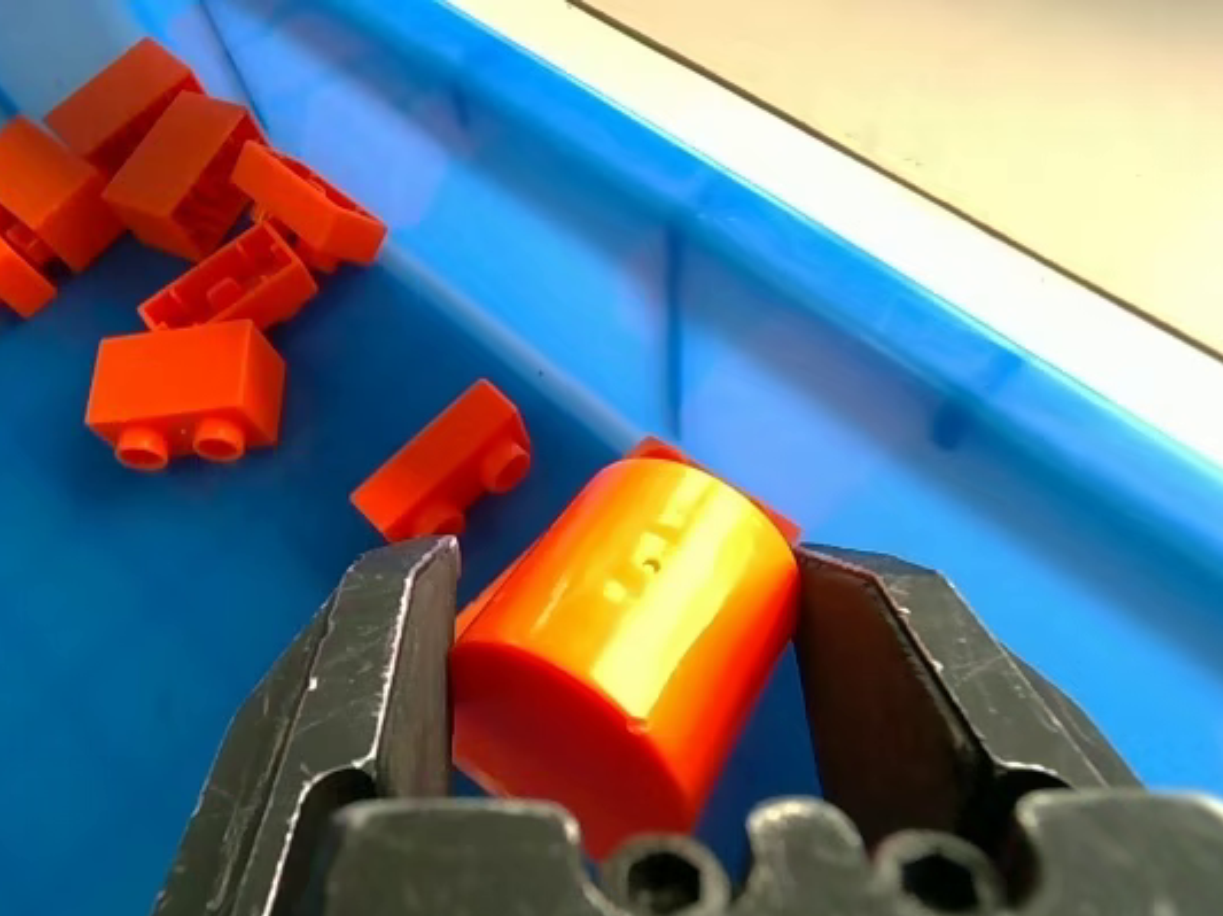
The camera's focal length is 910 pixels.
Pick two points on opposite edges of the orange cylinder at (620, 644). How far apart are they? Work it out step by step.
Real span ≈ 3.0 cm
Opposite edges: (504, 572), (742, 721)
Span in pixels = √((742 - 504)² + (721 - 572)²) = 281 px
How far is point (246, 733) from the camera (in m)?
0.067
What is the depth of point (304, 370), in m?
0.187
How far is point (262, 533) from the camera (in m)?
0.173
